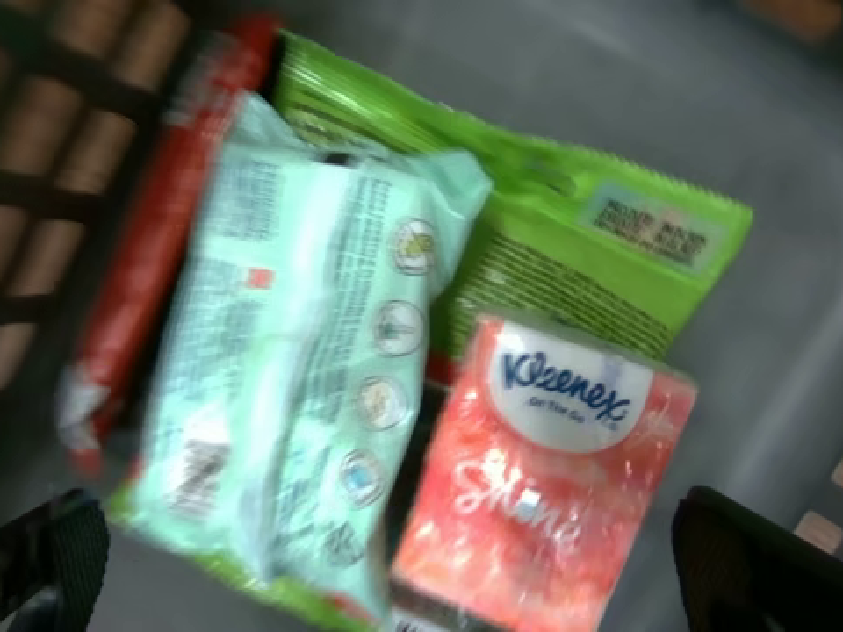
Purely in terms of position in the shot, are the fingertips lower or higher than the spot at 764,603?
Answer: Higher.
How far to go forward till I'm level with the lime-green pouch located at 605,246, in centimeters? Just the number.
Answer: 8.4
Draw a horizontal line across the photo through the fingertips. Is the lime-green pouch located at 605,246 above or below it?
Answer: Above.
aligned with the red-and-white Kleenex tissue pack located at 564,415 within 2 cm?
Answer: No.
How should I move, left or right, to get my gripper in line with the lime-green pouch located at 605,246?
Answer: right
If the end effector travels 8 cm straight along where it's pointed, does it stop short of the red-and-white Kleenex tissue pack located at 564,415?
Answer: No.
